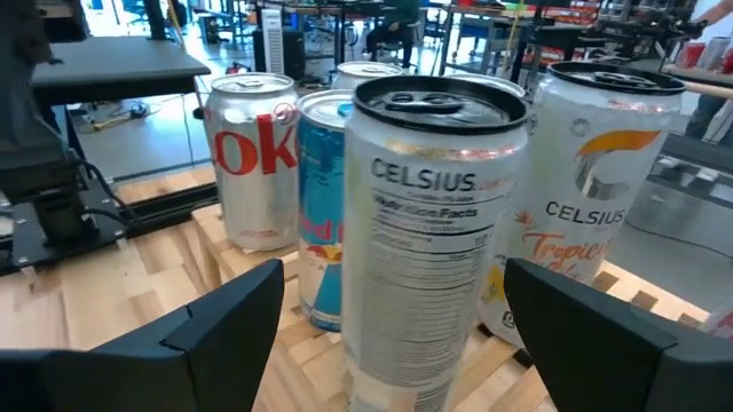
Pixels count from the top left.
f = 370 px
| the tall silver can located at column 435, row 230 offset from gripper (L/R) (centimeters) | 1.1 to the right |
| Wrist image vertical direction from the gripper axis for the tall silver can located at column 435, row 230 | up |
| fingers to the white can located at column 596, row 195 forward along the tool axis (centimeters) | 6.1 |
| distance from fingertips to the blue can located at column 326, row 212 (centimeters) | 7.9 |
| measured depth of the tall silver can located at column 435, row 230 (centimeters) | 11.1 |
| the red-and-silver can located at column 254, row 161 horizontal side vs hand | left |
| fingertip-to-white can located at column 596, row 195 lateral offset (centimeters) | 9.3 to the right |
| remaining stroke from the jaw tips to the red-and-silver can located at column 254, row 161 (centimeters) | 14.5 |
